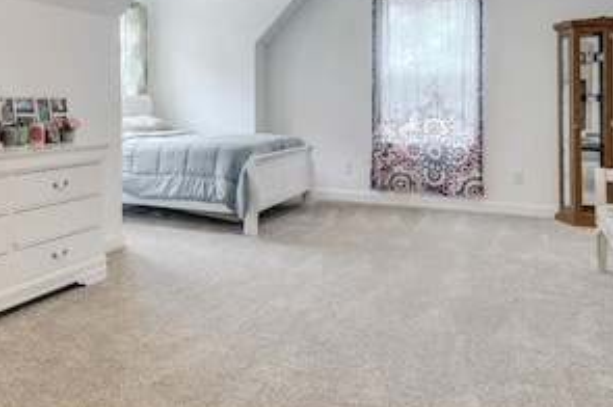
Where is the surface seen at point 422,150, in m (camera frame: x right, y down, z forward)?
(1.15, -0.58, 6.15)

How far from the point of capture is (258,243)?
14.8 feet

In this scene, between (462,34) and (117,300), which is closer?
(117,300)

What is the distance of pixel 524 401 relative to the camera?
237cm

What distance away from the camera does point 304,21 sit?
6.41 meters

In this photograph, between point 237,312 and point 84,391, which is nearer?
point 84,391

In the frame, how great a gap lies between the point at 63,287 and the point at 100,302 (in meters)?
0.32

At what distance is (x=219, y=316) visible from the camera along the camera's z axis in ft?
9.94

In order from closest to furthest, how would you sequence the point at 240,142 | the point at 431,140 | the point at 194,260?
the point at 194,260 → the point at 240,142 → the point at 431,140

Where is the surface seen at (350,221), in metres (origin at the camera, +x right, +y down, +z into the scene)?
(0.36, 0.12, 5.49)

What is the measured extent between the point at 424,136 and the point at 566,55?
146 centimetres

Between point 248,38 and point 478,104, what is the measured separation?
2495mm

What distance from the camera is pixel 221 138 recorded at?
5272mm

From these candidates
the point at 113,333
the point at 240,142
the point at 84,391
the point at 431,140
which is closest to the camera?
the point at 84,391

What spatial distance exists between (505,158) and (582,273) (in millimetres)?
2104

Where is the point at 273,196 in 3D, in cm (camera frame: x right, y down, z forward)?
(-32, -9, 516)

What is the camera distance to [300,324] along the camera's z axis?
298 cm

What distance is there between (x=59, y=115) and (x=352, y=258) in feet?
7.25

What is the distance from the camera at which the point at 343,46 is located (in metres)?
6.29

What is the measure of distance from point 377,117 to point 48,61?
3.66 m

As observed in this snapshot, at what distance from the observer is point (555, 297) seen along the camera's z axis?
3532mm

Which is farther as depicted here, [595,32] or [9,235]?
[595,32]

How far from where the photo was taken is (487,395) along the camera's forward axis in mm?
2397
